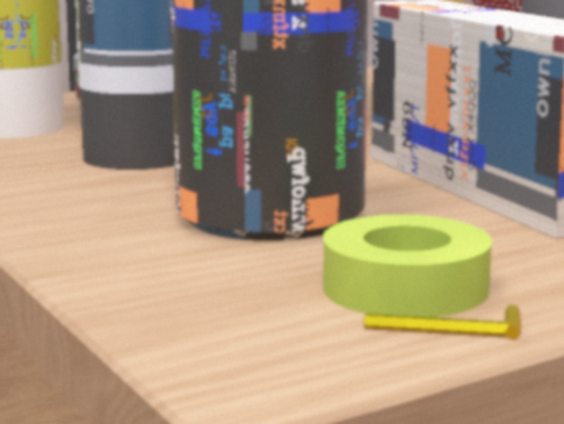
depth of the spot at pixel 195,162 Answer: It's about 18.2 inches away.
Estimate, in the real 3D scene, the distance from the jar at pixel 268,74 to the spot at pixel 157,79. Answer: Estimated: 5.8 inches.
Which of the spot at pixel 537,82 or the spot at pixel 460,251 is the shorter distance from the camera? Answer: It's the spot at pixel 460,251.
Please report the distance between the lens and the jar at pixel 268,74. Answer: Depth: 17.2 inches.
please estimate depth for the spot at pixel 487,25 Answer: Somewhere near 19.2 inches.
